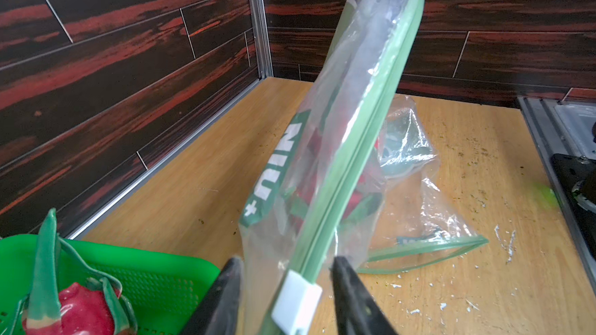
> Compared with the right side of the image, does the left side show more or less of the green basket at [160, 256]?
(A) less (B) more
(B) more
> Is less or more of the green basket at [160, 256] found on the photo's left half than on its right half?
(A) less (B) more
(B) more
